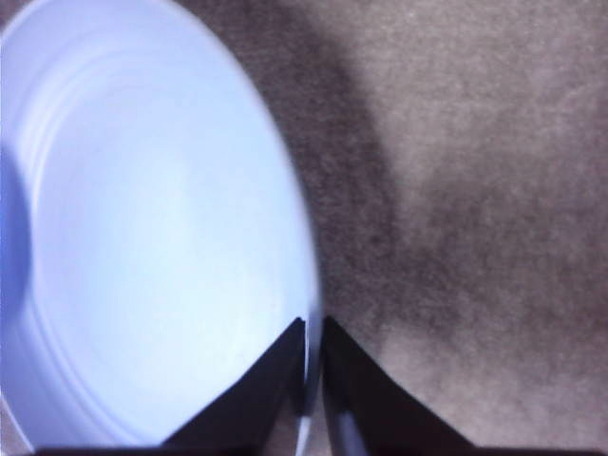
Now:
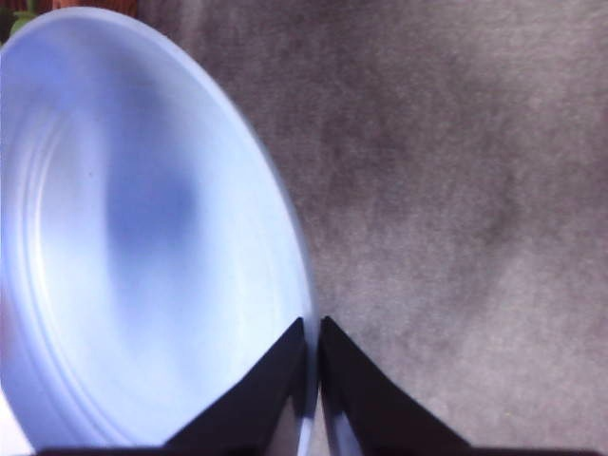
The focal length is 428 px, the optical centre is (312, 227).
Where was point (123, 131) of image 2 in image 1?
out of view
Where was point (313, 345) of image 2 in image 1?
on the gripper
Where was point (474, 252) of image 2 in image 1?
hidden
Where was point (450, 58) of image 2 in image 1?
[371, 138]
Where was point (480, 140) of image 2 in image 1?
[414, 257]
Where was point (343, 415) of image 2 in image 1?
on the gripper
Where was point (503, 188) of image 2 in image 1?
[448, 329]
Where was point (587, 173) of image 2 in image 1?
[563, 326]
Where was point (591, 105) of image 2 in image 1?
[569, 229]
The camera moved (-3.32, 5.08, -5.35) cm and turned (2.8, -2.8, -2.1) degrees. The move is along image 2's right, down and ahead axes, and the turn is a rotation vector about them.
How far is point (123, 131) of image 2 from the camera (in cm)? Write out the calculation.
Same point in image 1: out of view, so can't triangulate
Depth: about 16.9 cm
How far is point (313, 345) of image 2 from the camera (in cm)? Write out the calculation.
Same point in image 1: it moves with the camera, so can't triangulate
Depth: about 10.8 cm
